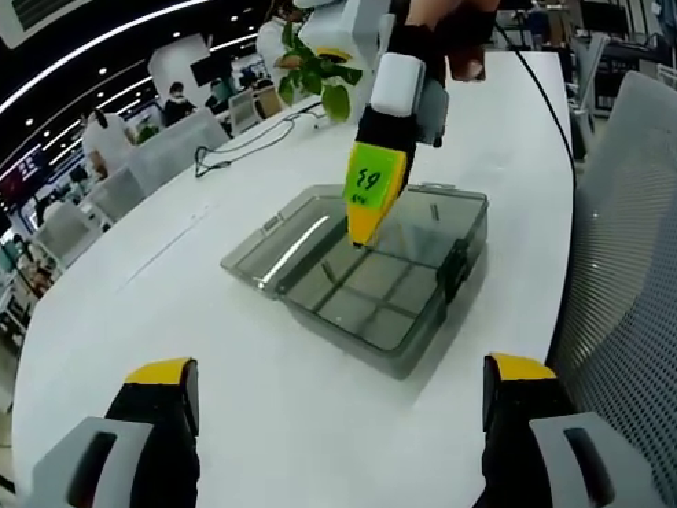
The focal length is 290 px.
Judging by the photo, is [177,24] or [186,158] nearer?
[186,158]

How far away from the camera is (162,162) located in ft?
3.232

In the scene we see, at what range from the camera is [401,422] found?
6.22 inches

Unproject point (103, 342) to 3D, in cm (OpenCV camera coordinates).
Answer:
(-35.4, 14.2, 31.8)

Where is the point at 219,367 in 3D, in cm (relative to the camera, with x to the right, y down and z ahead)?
(-10.8, 10.5, 23.5)

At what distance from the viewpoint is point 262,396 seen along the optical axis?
20.1cm

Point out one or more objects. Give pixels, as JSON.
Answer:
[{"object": "mesh chair", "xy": [674, 250]}]

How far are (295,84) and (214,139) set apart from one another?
678 millimetres

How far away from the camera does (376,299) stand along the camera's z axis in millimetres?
240

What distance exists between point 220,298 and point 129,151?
88.02 inches

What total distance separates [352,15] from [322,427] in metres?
0.266

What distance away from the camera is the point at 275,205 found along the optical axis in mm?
448

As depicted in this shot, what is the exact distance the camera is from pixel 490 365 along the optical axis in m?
0.095

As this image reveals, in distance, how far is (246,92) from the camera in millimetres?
2569

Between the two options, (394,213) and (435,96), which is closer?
(435,96)

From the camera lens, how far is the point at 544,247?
0.212 metres

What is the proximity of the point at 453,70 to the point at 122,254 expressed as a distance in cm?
73.0

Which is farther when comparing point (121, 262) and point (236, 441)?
point (121, 262)
